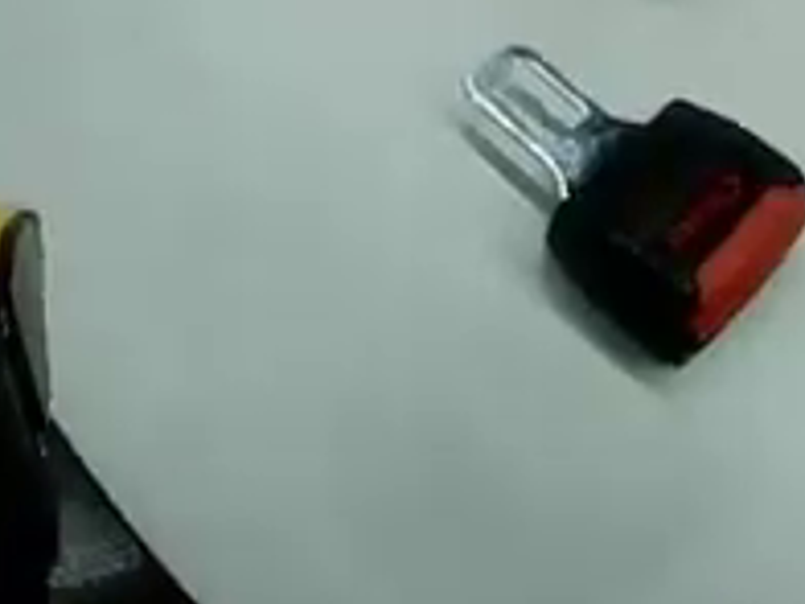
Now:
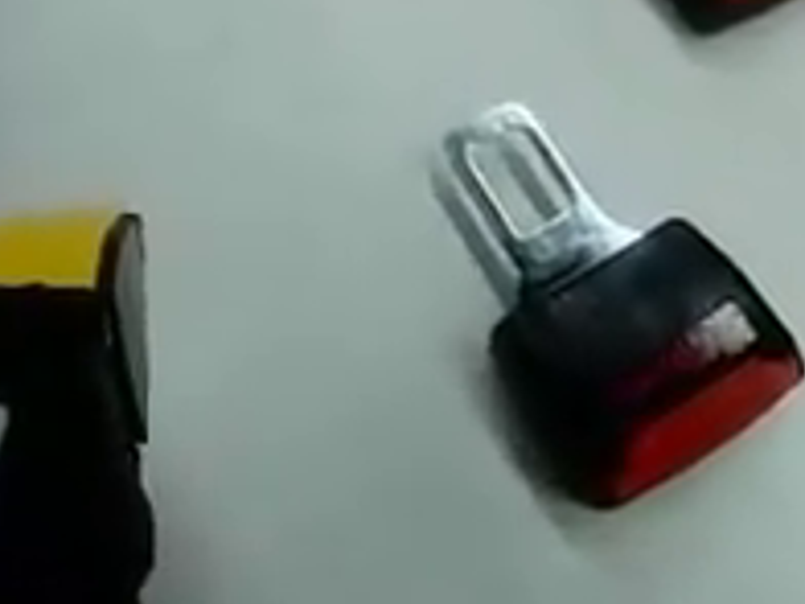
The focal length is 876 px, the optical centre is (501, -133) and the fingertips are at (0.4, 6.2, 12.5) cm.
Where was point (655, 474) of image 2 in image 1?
[720, 318]
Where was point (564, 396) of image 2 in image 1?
[628, 268]
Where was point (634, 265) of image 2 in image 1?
[657, 143]
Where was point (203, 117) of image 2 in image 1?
[234, 113]
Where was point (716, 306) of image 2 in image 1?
[731, 153]
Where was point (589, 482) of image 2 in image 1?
[663, 338]
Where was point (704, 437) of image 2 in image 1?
[752, 277]
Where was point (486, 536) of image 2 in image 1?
[582, 405]
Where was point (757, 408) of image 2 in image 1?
[787, 241]
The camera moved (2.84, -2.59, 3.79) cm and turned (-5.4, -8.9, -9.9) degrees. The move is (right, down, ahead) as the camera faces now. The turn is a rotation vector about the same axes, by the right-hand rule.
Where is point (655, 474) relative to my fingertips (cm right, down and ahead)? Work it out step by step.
Match in image 1: (720, 318)
Lens distortion: too large to triangulate
Estimated depth ~ 13.7 cm
Right of the camera ~ 2.9 cm
Down from the camera ~ 11.7 cm
Offset = (right, down, depth) - fingertips = (2.9, 11.7, 13.7) - (0.4, 6.2, 12.5) = (2.5, 5.5, 1.2) cm
Between the fingers? no
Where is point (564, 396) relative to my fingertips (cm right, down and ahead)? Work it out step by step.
Match in image 1: (628, 268)
Lens distortion: too large to triangulate
Estimated depth ~ 13.9 cm
Right of the camera ~ 1.2 cm
Down from the camera ~ 9.7 cm
Offset = (right, down, depth) - fingertips = (1.2, 9.7, 13.9) - (0.4, 6.2, 12.5) = (0.8, 3.5, 1.4) cm
Between the fingers? no
